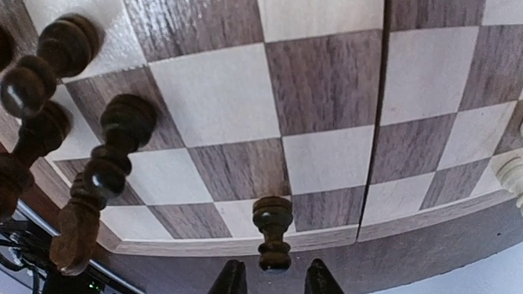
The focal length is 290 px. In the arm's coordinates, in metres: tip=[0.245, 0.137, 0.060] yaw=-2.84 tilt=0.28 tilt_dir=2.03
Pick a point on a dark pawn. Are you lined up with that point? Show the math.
Dark pawn: pixel (272, 218)
Going straight down, the gripper lands at: (274, 244)
Error right in the picture ~ 0.000 m
Error up in the picture ~ 0.007 m
Picture right, in the arm's axes = (cos(yaw), sin(yaw)) = (cos(-2.84), sin(-2.84)) = (-0.955, -0.297)
Picture up, in the arm's axes = (-sin(yaw), cos(yaw)) = (0.297, -0.955)
Move = error right * picture right + error up * picture up = 0.000 * (-0.955, -0.297) + 0.007 * (0.297, -0.955) = (0.002, -0.007) m
Target = tip + move = (0.245, 0.137) + (0.002, -0.007) = (0.247, 0.130) m
Length of the move = sqrt(0.002**2 + (-0.007)**2) = 0.007 m
Lined up (within 0.02 m)? 0.007 < 0.02, so yes
